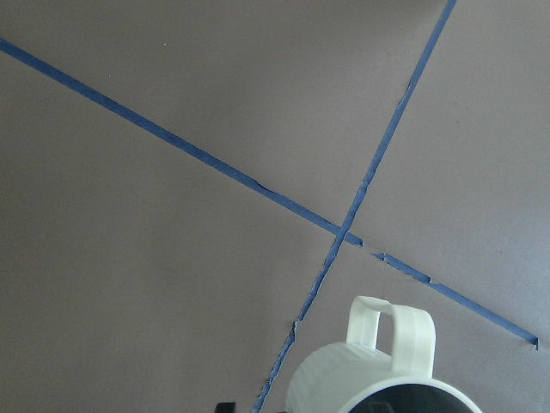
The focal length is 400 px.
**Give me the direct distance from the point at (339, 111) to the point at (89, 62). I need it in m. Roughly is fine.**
0.25 metres

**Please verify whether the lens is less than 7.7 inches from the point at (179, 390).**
no

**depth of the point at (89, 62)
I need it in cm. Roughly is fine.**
37 centimetres

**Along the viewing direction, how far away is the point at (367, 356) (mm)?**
267 millimetres

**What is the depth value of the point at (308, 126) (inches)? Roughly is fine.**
17 inches

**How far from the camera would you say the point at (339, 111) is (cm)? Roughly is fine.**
44 centimetres

